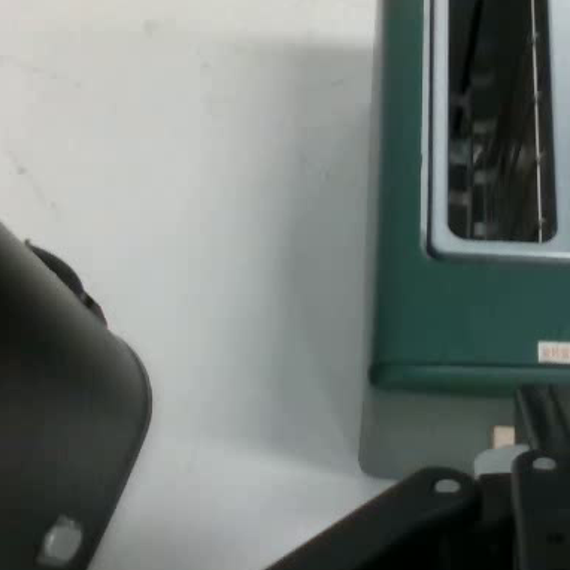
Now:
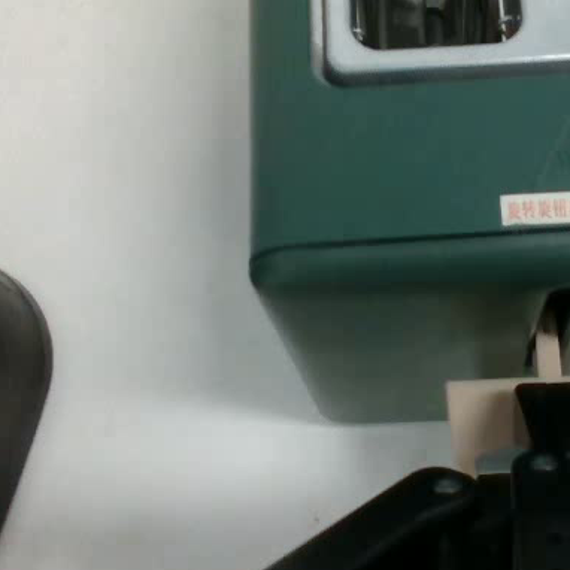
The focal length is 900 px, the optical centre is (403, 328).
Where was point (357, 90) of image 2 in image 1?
[448, 262]
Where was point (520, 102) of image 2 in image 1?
[553, 282]
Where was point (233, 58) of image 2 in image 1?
[308, 185]
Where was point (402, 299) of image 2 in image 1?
[466, 401]
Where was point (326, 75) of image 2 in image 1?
[428, 250]
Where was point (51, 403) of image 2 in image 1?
[147, 444]
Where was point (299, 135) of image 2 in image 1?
[410, 289]
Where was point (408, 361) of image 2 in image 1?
[450, 439]
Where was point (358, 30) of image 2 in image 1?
[452, 223]
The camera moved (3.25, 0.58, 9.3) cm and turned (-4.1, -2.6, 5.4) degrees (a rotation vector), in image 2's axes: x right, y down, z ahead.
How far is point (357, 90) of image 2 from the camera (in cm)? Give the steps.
In image 1: (448, 262)
Lens distortion: small
With the camera's turn undone = (448, 262) rotated by (4.1, 2.6, -5.4) degrees = (480, 191)
Shift in x = 480 - 357 = 123 px
Pixels from centre = 480 - 403 = 77 px
Depth = (focal length × move right - pixels from centre × move ahead) / shift = (900 × 3.25 - 77 × 9.3) / 123 = (2925 - 716.1) / 123 = 2208.9 / 123 = 18.0 cm
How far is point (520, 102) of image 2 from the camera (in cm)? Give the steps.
In image 1: (553, 282)
Lens distortion: small
With the camera's turn undone = (553, 282) rotated by (4.1, 2.6, -5.4) degrees = (588, 200)
Shift in y = 200 - 102 = 98 px
Pixels from centre = 200 - 328 = -128 px
Depth = (focal length × move down - pixels from centre × move ahead) / shift = (900 × 0.58 - (-128) × 9.3) / 98 = (522 - (-1190.4)) / 98 = 1712.4 / 98 = 17.5 cm
